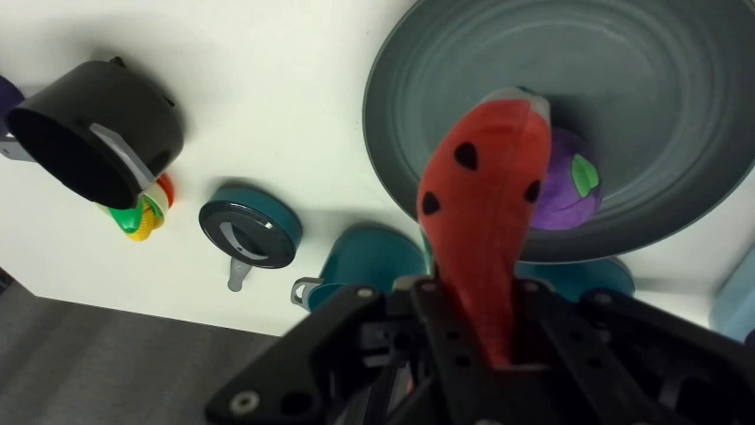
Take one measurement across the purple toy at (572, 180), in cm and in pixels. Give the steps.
Real size ≈ 5.7 cm
Edge pixels: (562, 229), (582, 140)
Apparent size = √((582 - 562)² + (229 - 140)²) = 91 px
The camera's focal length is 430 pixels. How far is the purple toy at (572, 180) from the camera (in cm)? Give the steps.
Distance = focal length × real size / apparent size = 430 × 5.7 / 91 = 26.9 cm
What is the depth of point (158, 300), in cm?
75.6
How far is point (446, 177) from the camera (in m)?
0.146
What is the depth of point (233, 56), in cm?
34.3
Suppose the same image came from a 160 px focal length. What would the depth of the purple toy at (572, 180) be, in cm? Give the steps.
Distance = focal length × real size / apparent size = 160 × 5.7 / 91 = 10.0 cm
